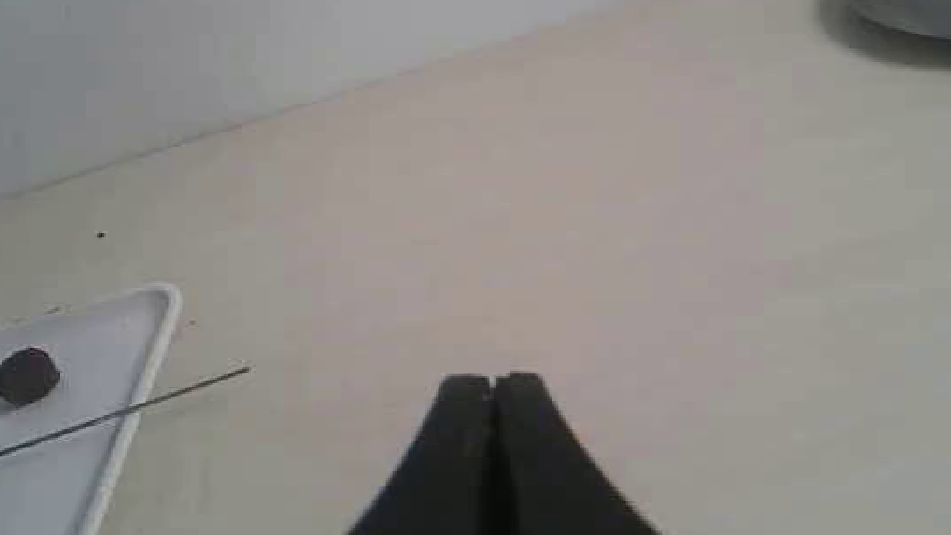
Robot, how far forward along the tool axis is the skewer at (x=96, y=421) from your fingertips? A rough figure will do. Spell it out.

Two hundred fifty-three millimetres

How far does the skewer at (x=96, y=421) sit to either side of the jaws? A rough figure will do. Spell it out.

Left: one hundred eighty millimetres

